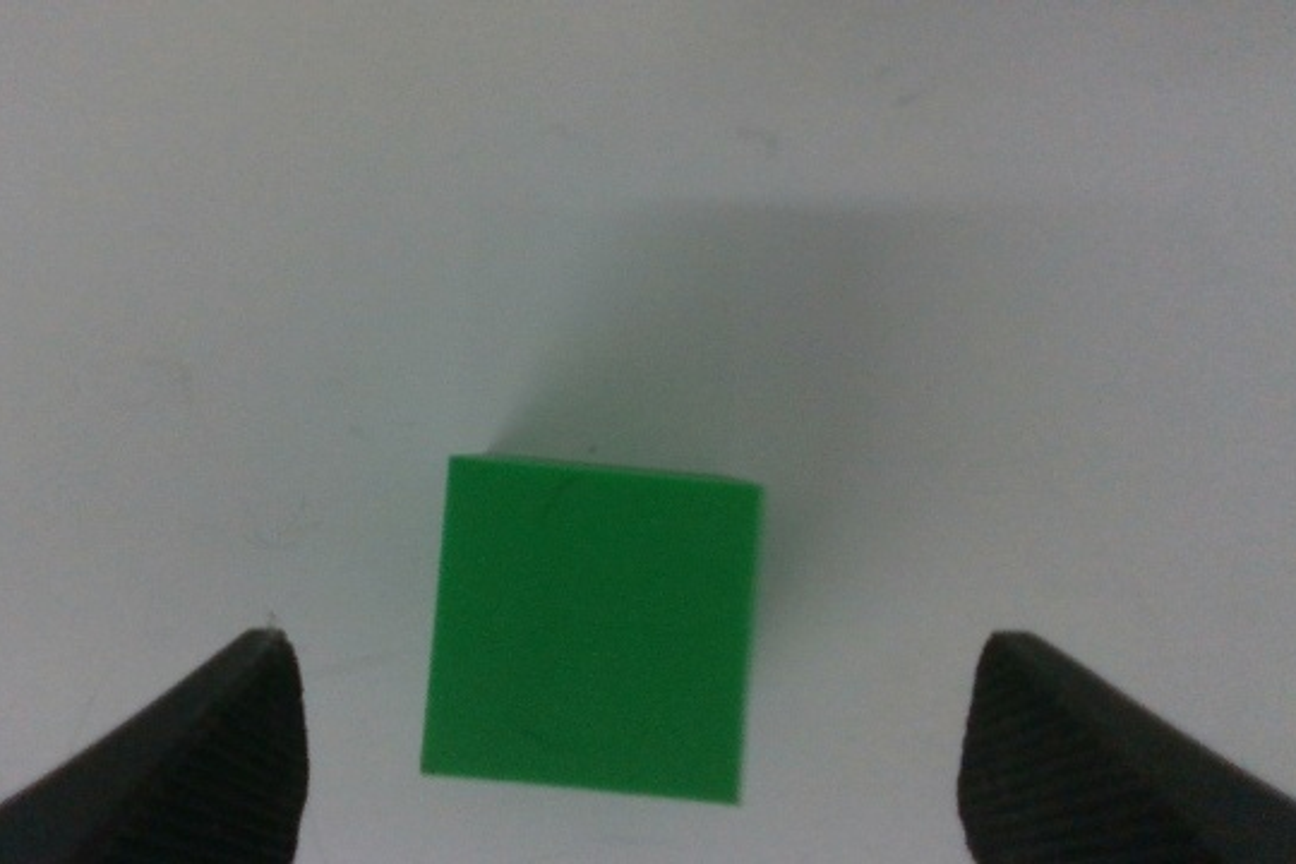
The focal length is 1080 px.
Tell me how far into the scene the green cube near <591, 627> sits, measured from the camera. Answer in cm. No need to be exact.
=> The green cube near <591, 627> sits about 16 cm away.
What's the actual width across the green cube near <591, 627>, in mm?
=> 49 mm, roughly.
